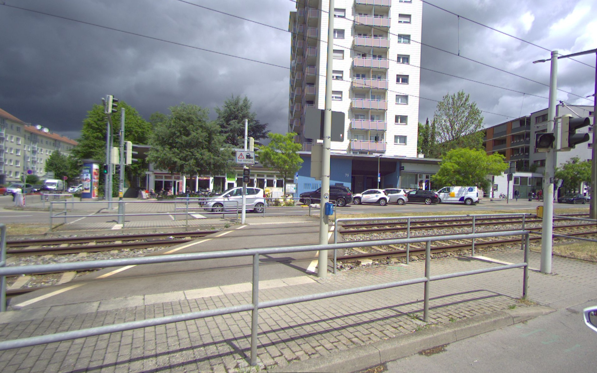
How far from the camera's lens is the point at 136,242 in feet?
27.0

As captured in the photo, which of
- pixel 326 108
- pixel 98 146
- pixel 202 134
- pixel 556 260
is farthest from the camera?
pixel 98 146

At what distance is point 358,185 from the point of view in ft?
152

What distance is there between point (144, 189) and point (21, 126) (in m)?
69.9

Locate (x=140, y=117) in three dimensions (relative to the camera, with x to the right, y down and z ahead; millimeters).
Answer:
(-25068, -10773, 47798)

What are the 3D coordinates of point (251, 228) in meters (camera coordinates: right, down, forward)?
(-1.72, 1.33, 10.66)

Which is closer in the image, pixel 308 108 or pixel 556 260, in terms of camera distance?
pixel 308 108

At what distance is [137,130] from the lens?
4686cm

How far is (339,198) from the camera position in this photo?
26.7 m

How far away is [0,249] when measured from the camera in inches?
277

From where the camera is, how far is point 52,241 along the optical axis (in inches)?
336

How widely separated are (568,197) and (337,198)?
38324 millimetres

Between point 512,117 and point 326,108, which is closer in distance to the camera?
point 326,108

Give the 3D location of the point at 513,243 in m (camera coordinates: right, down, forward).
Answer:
(6.19, 1.54, 8.93)

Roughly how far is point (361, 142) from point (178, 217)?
32.8 metres

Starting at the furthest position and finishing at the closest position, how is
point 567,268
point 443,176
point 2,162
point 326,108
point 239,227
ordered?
point 2,162
point 443,176
point 239,227
point 567,268
point 326,108

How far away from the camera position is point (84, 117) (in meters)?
43.5

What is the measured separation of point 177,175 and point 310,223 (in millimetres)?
31046

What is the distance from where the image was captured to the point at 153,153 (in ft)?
89.3

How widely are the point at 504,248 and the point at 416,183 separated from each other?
114 ft

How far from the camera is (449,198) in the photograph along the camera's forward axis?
110ft

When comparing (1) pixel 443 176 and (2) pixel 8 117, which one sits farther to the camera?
(2) pixel 8 117

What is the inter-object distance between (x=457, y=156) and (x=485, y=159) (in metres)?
2.74
